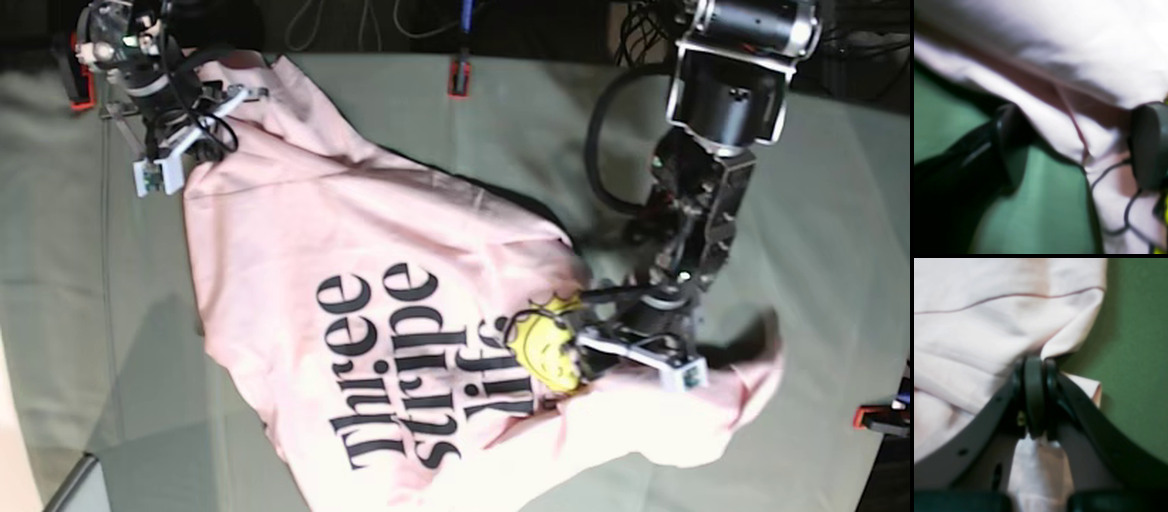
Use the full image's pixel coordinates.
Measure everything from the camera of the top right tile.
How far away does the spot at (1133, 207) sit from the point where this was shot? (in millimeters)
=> It's 98 millimeters away.
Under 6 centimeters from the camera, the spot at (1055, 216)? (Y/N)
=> N.
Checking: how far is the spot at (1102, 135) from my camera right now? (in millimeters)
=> 98 millimeters or so.
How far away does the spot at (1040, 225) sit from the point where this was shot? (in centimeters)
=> Roughly 10.5 centimeters.
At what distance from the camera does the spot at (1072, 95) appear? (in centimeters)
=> It's about 10.0 centimeters away.
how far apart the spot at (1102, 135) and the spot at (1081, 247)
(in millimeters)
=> Roughly 60 millimeters in a straight line.
